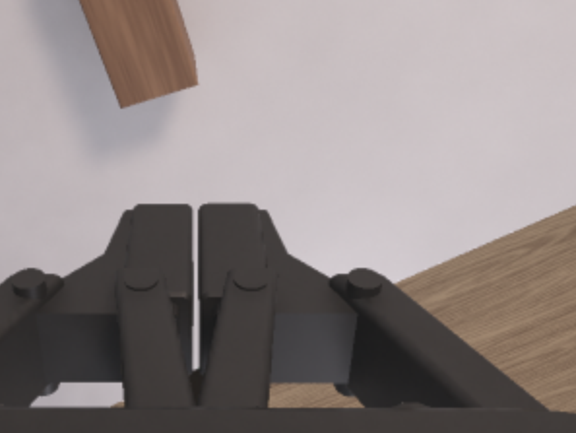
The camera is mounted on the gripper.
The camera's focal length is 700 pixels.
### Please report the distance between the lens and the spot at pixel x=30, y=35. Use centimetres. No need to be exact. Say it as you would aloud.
twenty-two centimetres

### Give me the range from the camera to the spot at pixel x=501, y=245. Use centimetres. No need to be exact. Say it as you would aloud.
one hundred fifteen centimetres

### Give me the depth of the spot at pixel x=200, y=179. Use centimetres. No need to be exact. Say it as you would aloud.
twenty-six centimetres

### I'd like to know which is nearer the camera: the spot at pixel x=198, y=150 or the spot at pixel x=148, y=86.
the spot at pixel x=148, y=86

